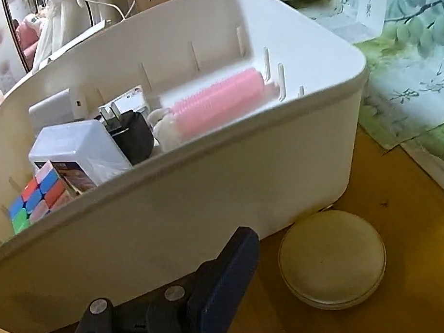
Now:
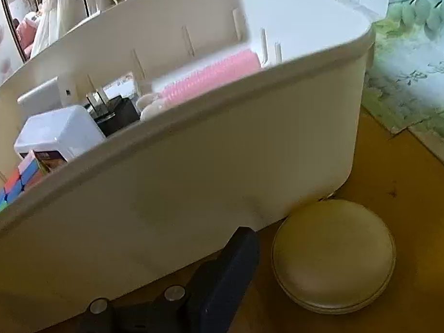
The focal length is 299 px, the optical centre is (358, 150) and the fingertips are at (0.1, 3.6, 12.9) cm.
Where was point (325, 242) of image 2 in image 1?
[325, 247]
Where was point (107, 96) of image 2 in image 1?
[118, 110]
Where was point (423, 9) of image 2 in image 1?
[416, 29]
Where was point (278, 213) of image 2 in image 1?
[284, 222]
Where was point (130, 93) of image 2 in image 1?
[140, 106]
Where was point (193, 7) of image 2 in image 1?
[198, 24]
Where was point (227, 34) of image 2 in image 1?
[230, 49]
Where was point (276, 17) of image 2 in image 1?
[279, 40]
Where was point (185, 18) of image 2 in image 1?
[190, 34]
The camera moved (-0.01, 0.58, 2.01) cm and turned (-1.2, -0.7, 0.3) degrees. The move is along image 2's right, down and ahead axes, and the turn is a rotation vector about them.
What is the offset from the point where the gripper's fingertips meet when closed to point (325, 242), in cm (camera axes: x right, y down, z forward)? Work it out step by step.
In image 1: (325, 247)
Lens distortion: small
Without the rotation = (325, 247) rotated by (1.2, 0.7, -0.3) degrees = (329, 240)
Shift in x = 329 − 325 = 4 px, too small to triangulate
Depth by eye ≈ 12.2 cm
Right of the camera ≈ -1.4 cm
Down from the camera ≈ 3.9 cm
Offset = (right, down, depth) − fingertips = (-1.4, 3.9, 12.2) − (0.1, 3.6, 12.9) = (-1.5, 0.3, -0.7) cm
Between the fingers? yes
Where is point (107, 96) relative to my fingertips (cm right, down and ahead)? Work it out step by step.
In image 1: (118, 110)
Lens distortion: too large to triangulate
Depth by eye ≈ 19.1 cm
Right of the camera ≈ -22.2 cm
Down from the camera ≈ -4.7 cm
Offset = (right, down, depth) − fingertips = (-22.2, -4.7, 19.1) − (0.1, 3.6, 12.9) = (-22.3, -8.3, 6.2) cm
Between the fingers? no
